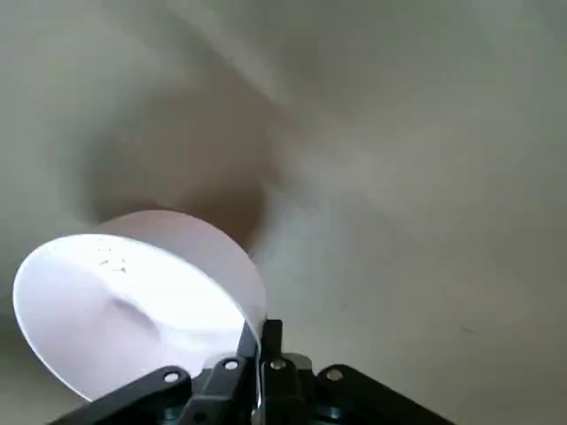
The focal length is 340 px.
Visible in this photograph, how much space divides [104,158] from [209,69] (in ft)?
0.237

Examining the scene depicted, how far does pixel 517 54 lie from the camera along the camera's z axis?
0.151 m

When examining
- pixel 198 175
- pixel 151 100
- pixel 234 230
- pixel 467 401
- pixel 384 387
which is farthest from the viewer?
pixel 467 401

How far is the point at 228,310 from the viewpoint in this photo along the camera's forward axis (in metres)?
0.187

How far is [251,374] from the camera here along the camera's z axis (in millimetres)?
114

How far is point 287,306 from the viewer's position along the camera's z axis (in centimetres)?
23.9

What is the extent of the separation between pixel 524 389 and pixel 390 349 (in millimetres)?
144

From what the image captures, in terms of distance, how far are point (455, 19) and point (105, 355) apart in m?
0.227

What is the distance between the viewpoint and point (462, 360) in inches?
10.97

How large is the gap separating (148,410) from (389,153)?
0.491 feet

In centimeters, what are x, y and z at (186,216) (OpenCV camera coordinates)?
(-4.2, 0.1, 14.7)

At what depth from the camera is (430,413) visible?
8.5 cm

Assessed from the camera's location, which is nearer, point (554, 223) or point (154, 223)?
point (154, 223)

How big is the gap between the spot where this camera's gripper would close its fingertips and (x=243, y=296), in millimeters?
32

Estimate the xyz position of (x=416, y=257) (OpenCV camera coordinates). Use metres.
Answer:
(0.083, 0.027, 0.216)

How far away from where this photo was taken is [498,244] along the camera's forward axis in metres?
0.211

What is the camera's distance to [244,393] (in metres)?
0.104

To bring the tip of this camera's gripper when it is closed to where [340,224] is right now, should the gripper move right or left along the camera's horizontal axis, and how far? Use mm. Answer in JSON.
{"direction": "right", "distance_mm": 41}

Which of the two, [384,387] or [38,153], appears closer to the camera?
[384,387]

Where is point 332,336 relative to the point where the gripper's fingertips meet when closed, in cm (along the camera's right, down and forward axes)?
(4.5, 3.7, 10.2)

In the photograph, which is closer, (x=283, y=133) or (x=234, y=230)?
(x=283, y=133)

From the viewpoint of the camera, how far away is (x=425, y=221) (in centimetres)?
20.0

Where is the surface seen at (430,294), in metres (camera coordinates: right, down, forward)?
(0.100, 0.055, 0.235)

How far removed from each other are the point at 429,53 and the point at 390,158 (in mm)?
51

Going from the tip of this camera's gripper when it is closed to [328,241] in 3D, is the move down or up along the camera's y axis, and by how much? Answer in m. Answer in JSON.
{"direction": "up", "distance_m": 0.038}

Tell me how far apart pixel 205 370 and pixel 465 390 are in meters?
0.288

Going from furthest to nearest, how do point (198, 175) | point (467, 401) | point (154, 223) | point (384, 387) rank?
point (467, 401) > point (198, 175) > point (154, 223) > point (384, 387)
